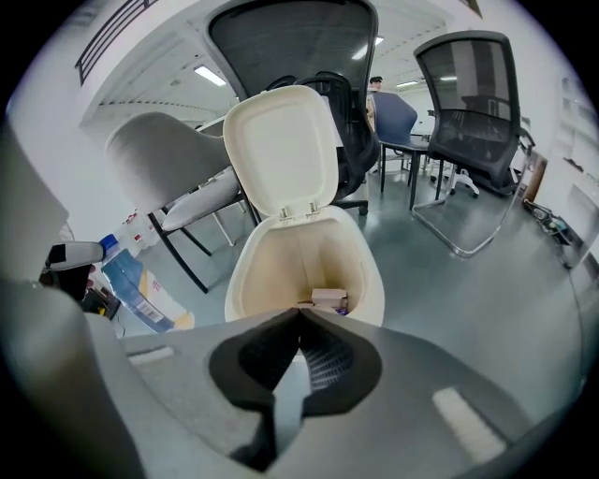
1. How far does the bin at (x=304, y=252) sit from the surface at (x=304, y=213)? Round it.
approximately 4 inches
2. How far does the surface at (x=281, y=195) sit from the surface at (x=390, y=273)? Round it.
approximately 23 inches
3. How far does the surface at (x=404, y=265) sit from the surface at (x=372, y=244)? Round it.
approximately 8 inches
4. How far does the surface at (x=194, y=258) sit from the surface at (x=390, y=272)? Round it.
approximately 52 inches
